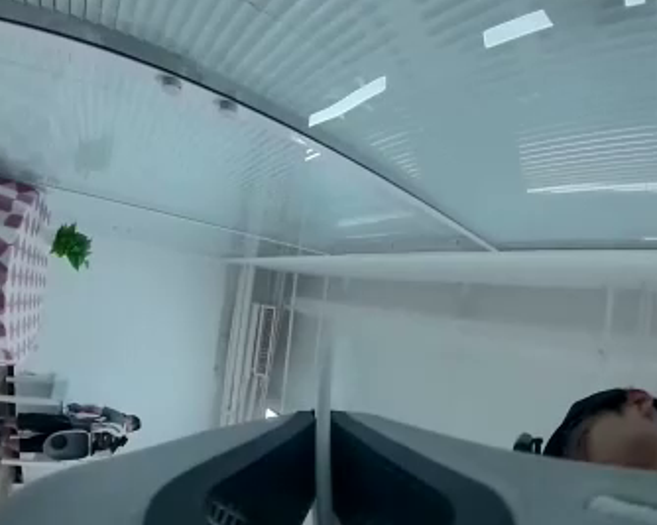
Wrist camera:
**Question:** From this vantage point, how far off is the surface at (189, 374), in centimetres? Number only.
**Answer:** 363.9

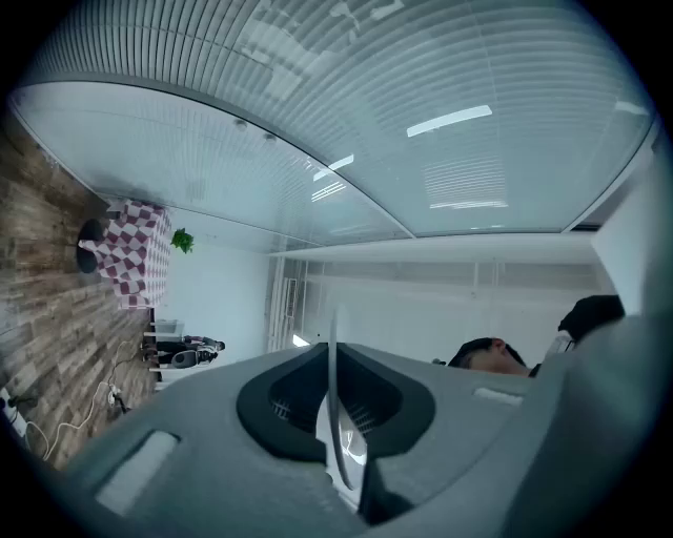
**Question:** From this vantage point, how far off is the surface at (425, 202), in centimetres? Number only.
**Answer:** 69.1

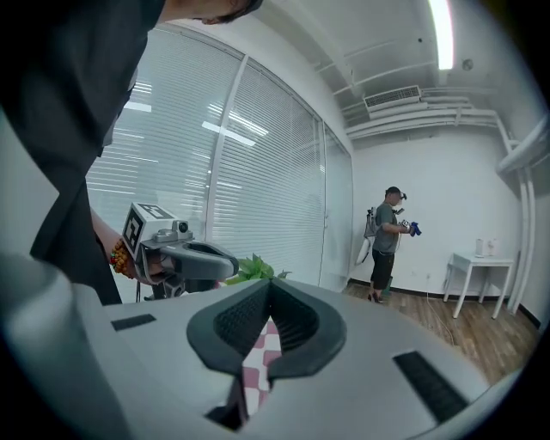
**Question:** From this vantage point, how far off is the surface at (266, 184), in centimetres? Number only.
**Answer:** 76.9

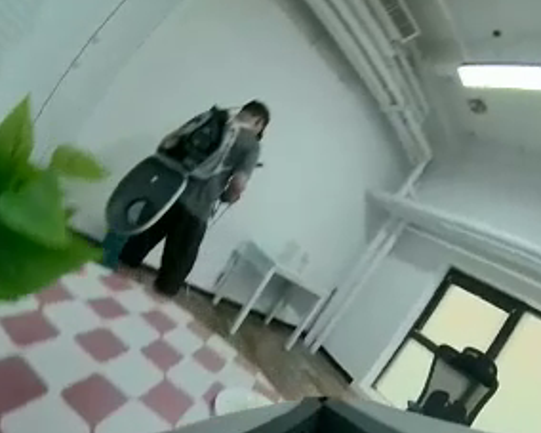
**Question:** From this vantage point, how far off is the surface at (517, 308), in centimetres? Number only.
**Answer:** 210.6

